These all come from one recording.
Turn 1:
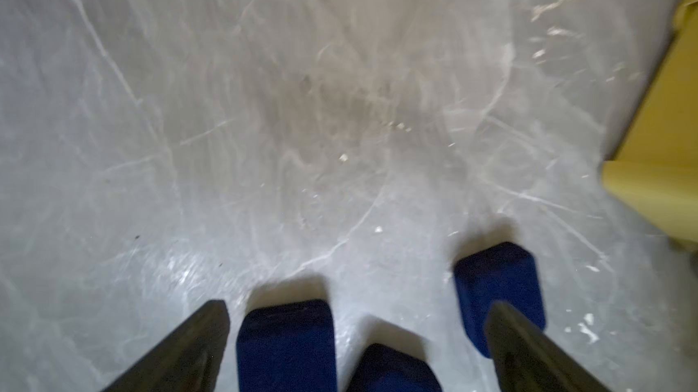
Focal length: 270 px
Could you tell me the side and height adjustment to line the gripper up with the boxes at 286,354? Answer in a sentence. Slide 4 centimeters to the left and 6 centimeters down.
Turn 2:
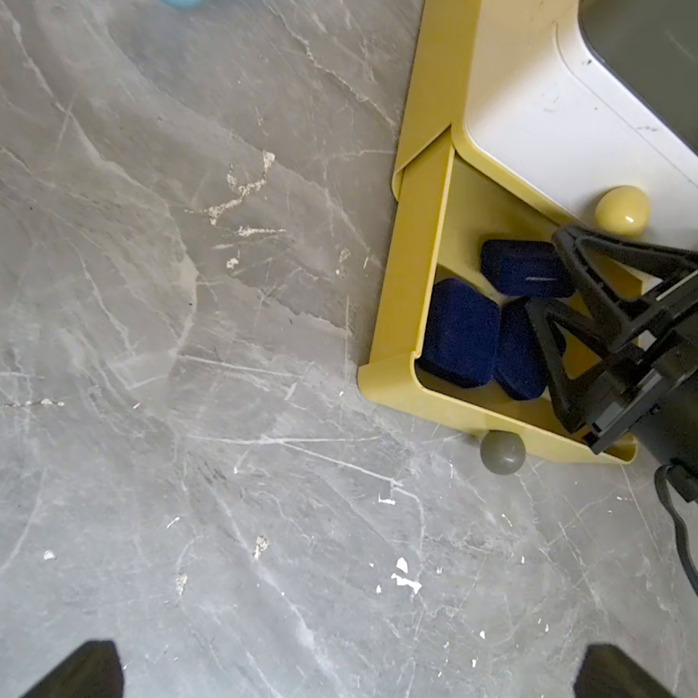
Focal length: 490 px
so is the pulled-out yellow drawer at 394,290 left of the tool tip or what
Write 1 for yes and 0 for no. 0
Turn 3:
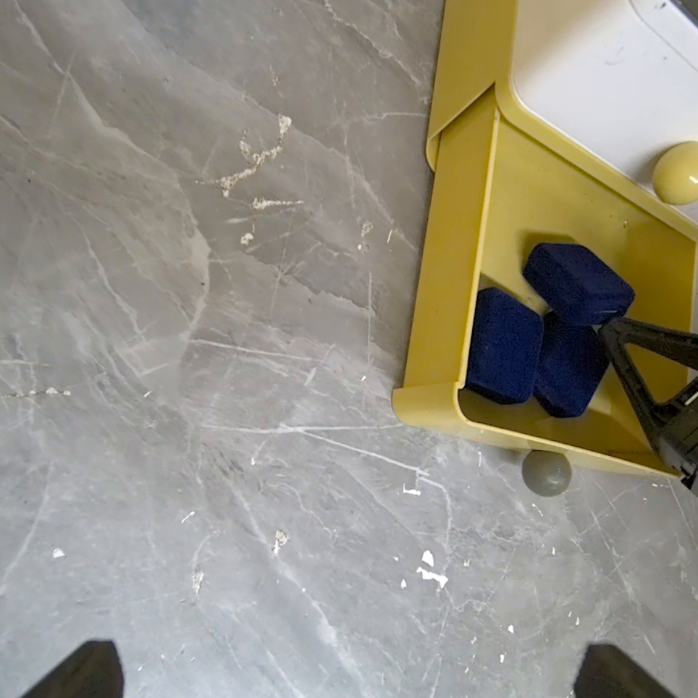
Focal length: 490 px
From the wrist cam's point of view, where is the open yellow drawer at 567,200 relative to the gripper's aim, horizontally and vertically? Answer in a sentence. Correction is 17 centimeters to the right and 5 centimeters up.
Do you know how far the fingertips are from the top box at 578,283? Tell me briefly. 28 centimeters, roughly.
